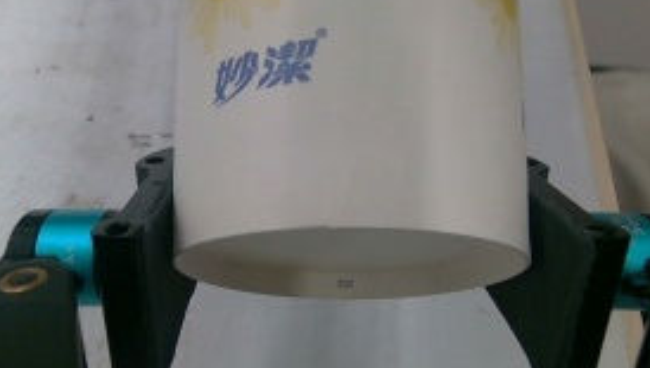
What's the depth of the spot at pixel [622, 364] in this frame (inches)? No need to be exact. 7 inches.
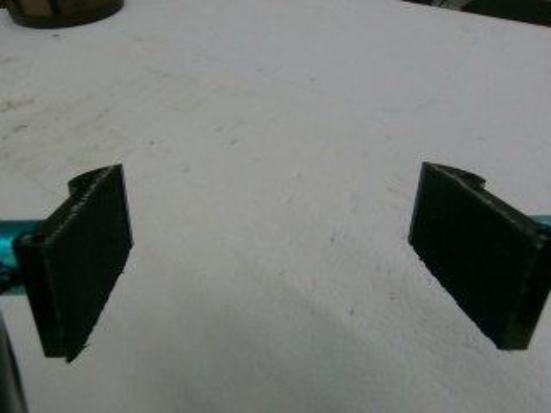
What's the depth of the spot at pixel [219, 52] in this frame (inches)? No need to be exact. 11 inches.
